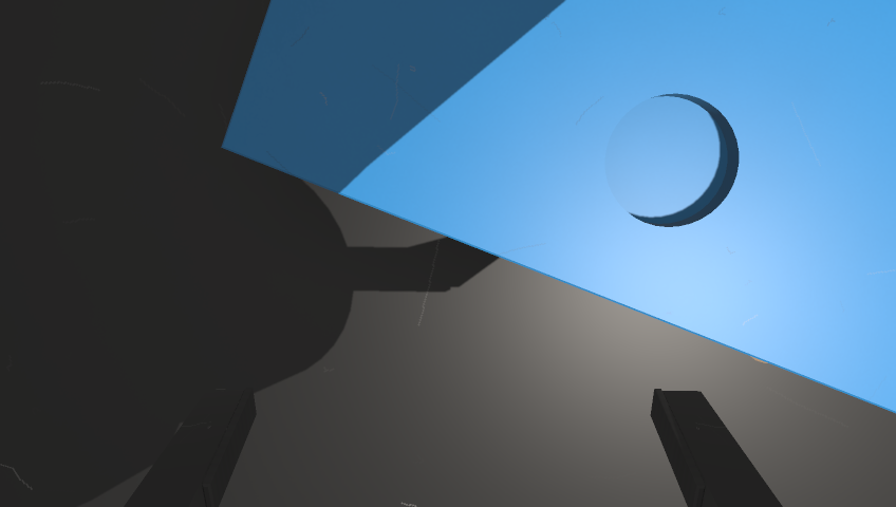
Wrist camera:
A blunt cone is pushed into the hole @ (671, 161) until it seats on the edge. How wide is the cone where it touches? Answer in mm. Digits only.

31

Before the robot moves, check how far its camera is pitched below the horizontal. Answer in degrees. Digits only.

81

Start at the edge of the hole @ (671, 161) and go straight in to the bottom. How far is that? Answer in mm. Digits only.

8

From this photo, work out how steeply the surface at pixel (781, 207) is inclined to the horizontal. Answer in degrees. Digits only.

0

